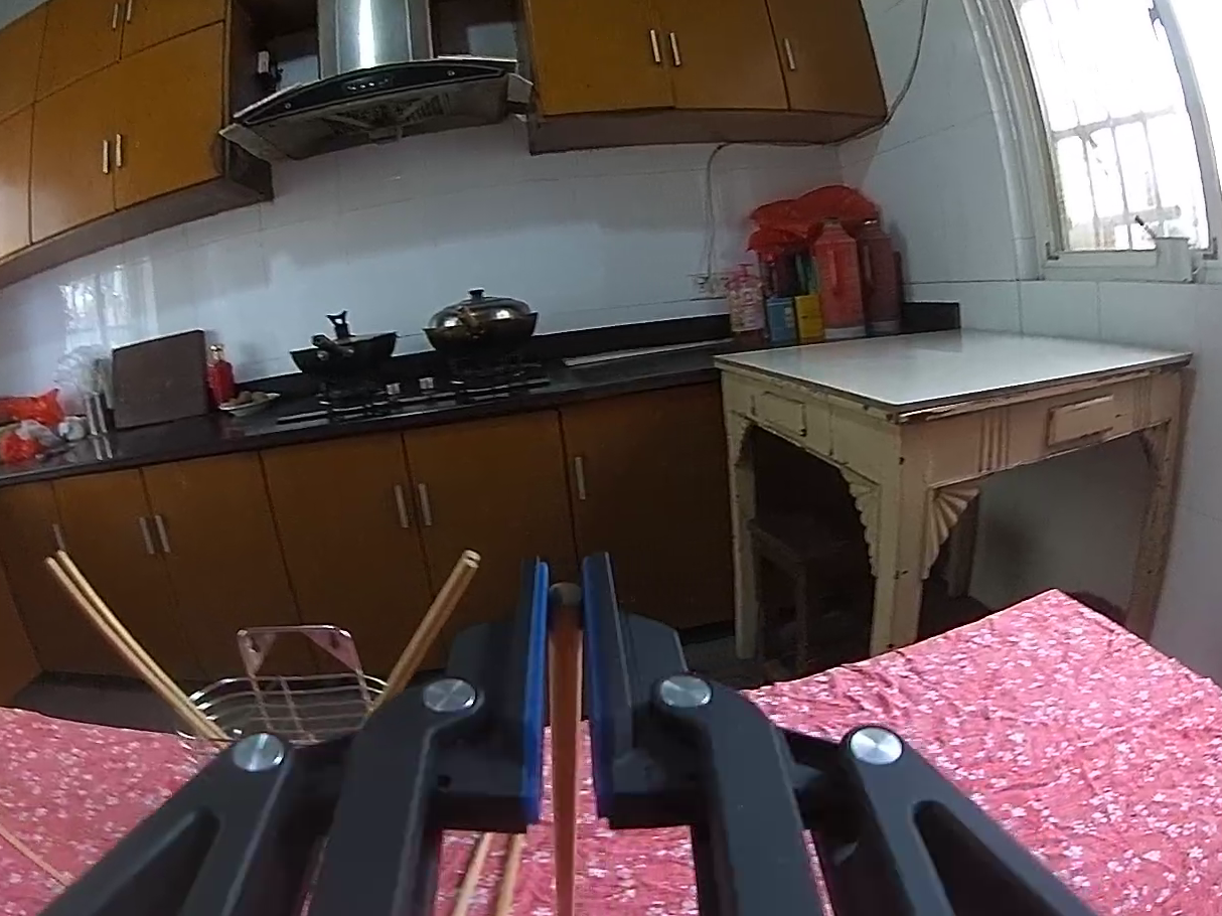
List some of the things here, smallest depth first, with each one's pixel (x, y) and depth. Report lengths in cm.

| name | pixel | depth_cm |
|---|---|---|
| wooden chopstick | [61, 567] | 26.9 |
| white wooden table | [913, 426] | 65.9 |
| wooden stool | [814, 558] | 105.0 |
| gas stove | [458, 383] | 156.0 |
| red thermos bottle | [835, 259] | 158.0 |
| red thermos bottle | [877, 252] | 161.7 |
| red plastic bag | [802, 216] | 173.2 |
| dark cutting board | [164, 378] | 174.0 |

